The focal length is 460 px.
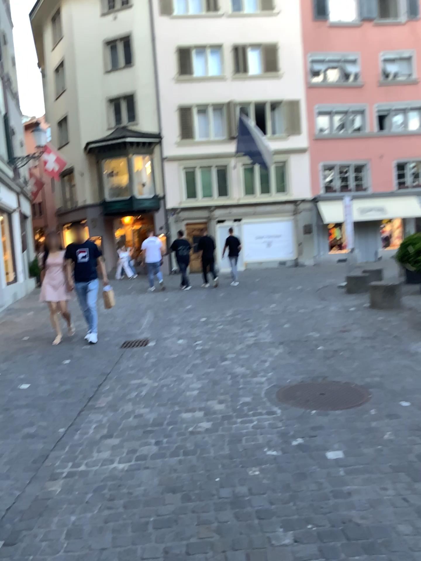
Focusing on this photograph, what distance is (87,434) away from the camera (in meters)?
3.27

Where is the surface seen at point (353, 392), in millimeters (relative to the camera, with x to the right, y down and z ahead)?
(1122, 923, 3635)

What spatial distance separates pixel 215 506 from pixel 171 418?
1.22 metres

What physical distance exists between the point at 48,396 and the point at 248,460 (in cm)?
222

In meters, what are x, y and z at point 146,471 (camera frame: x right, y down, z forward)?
(-0.36, 1.12, 2.65)

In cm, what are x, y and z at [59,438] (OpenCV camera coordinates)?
(-104, 114, 323)

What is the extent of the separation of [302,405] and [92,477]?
159 cm

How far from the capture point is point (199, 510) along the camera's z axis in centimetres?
222

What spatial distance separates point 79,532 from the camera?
7.04ft

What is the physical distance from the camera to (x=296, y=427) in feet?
10.1

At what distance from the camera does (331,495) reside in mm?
2236

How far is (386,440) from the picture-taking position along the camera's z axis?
2789mm

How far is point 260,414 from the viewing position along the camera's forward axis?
132 inches

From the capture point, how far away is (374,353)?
15.1 feet

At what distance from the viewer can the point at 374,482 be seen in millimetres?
2328
